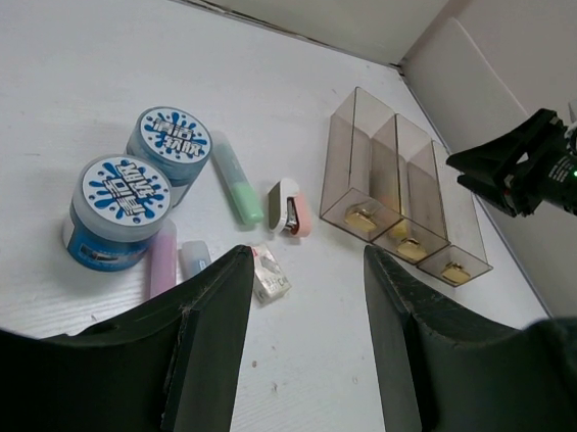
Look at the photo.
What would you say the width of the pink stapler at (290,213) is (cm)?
4cm

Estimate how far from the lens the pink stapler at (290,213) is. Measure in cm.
43cm

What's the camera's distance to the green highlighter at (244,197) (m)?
0.41m

